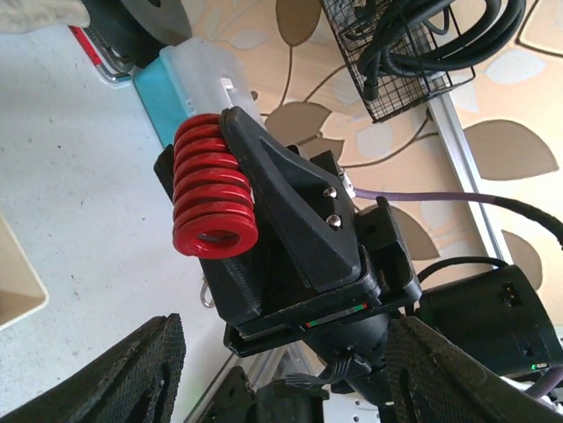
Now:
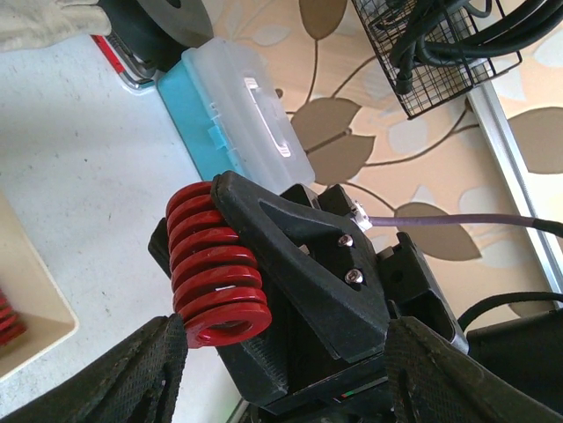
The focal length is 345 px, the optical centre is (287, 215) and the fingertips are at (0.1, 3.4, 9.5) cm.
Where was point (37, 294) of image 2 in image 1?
[8, 271]
